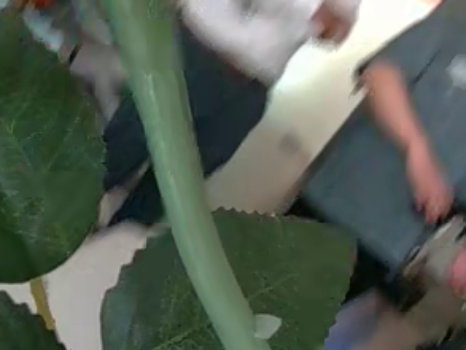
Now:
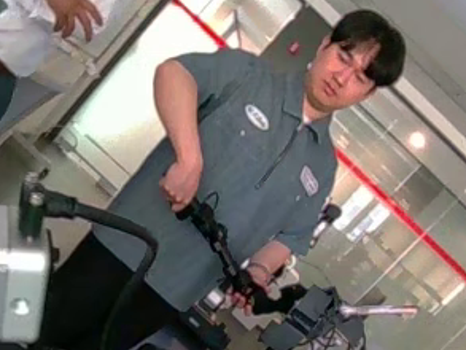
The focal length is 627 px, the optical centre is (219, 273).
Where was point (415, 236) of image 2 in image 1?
out of view
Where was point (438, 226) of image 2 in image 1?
out of view
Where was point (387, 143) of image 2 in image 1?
out of view
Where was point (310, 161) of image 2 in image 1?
out of view
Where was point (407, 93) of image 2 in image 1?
out of view
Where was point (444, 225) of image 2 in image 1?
out of view
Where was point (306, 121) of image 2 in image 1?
out of view
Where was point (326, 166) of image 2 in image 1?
out of view
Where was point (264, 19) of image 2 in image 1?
out of view
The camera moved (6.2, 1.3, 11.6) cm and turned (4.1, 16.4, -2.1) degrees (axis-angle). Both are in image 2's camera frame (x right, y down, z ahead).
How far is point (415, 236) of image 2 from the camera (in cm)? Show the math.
Match in image 1: out of view, so can't triangulate
Estimated depth: about 452.3 cm
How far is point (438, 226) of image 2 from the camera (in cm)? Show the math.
Match in image 1: out of view, so can't triangulate
Estimated depth: about 448.1 cm
